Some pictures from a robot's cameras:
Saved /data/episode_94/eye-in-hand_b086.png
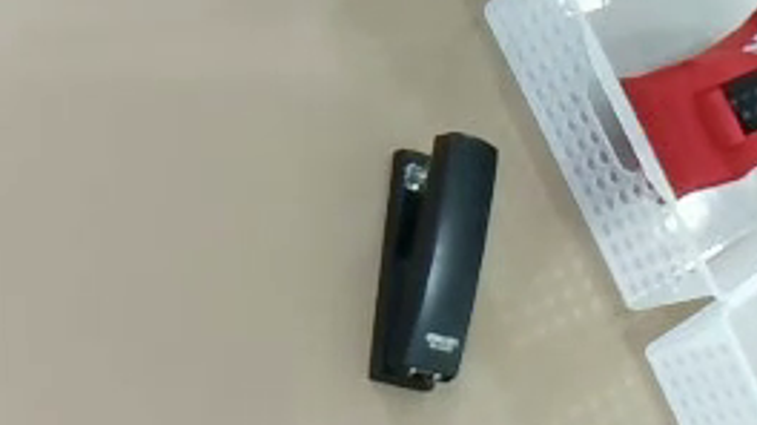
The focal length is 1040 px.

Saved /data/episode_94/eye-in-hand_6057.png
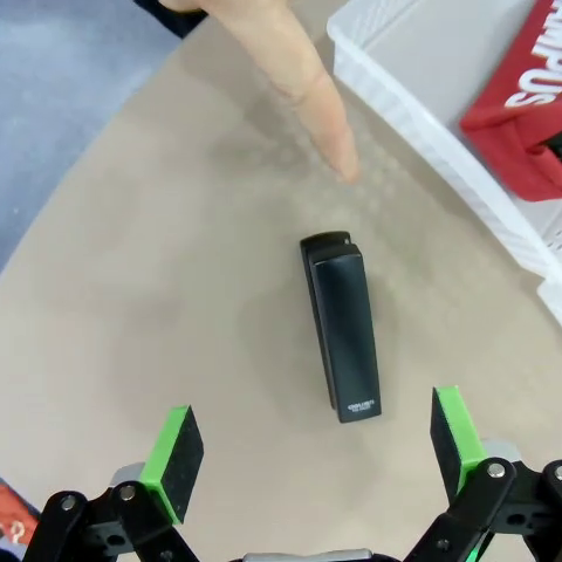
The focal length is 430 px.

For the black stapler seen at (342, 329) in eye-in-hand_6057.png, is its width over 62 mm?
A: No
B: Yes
A: No
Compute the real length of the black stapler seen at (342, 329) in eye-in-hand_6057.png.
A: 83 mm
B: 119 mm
B: 119 mm
